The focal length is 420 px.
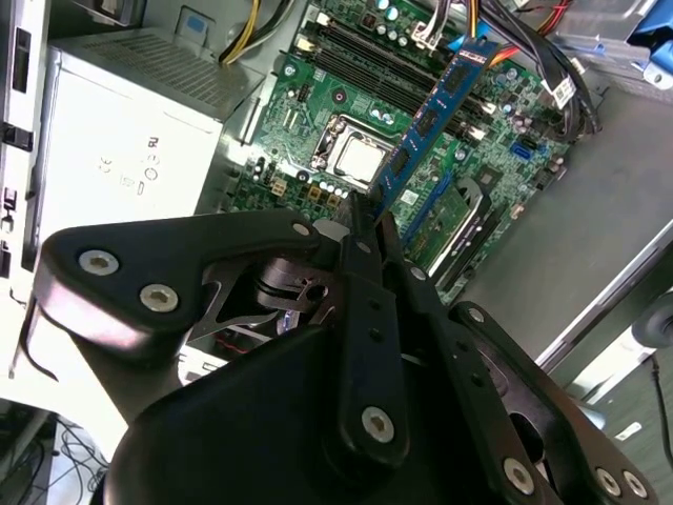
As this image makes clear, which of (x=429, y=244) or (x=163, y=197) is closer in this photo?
(x=163, y=197)

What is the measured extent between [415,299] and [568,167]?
0.982 feet

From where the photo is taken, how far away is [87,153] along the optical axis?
0.21m

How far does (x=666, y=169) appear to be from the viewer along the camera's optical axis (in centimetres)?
26.2

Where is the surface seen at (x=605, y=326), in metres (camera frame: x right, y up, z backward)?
(0.164, -0.047, -0.251)

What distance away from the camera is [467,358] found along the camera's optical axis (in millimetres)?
90

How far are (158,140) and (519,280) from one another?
0.29 metres

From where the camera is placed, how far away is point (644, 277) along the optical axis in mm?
233

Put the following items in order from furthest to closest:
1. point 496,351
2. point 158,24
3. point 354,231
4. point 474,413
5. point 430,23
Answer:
point 158,24
point 430,23
point 354,231
point 496,351
point 474,413

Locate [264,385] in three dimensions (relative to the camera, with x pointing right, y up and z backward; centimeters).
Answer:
(-1.2, -2.3, -7.2)

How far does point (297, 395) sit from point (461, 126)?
309mm

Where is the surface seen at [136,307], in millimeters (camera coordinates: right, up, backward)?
(-33, -10, -69)

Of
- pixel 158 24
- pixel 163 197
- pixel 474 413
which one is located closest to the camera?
pixel 474 413

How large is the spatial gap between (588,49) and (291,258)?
0.23 m

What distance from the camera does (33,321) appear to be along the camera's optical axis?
7.2 centimetres

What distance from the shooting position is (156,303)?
0.235 feet

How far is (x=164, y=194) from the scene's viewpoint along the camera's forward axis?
0.22 m

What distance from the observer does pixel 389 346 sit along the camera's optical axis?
0.280 ft

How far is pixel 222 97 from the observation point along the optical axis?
23.5 cm

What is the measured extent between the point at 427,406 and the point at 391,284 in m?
0.04

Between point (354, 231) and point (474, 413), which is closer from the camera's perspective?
point (474, 413)

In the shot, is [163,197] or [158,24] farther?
[158,24]

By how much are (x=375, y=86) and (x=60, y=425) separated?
1946 millimetres
